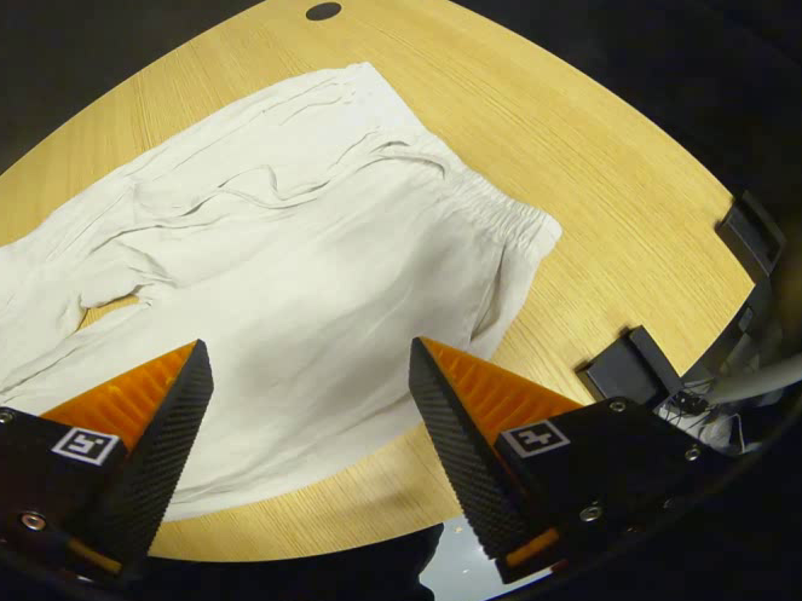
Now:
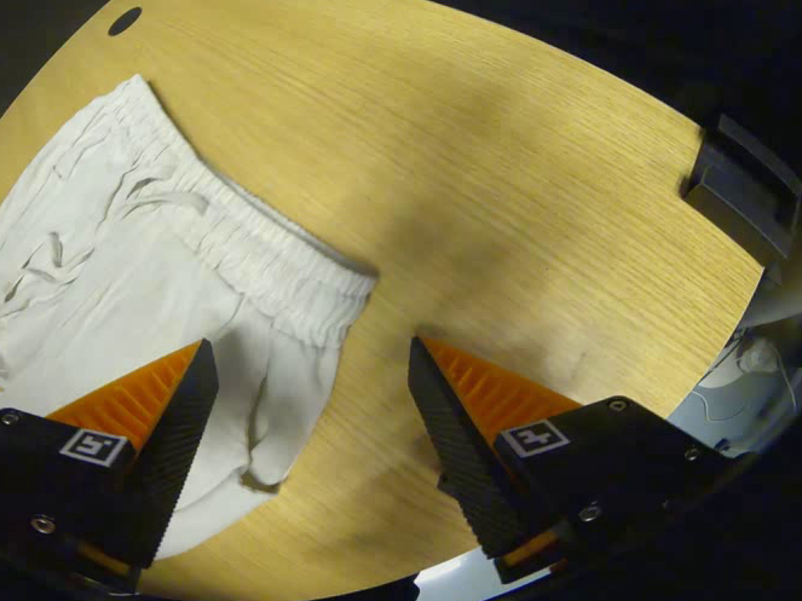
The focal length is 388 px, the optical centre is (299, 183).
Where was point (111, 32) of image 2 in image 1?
[310, 16]
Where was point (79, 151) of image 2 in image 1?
[301, 106]
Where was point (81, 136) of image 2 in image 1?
[304, 94]
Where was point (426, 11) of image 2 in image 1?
[586, 81]
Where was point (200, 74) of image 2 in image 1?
[422, 77]
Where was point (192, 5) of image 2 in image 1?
[401, 18]
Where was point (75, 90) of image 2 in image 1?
[278, 54]
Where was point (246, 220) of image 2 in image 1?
[477, 185]
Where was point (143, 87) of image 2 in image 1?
[375, 72]
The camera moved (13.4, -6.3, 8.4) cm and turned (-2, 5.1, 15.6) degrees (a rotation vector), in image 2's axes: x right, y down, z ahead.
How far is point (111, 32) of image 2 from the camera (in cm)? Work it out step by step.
Same point in image 1: (310, 16)
Lens distortion: too large to triangulate
Depth by eye ~ 41.5 cm
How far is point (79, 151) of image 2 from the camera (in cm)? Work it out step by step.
Same point in image 1: (301, 106)
Lens distortion: too large to triangulate
Depth by eye ~ 29.8 cm
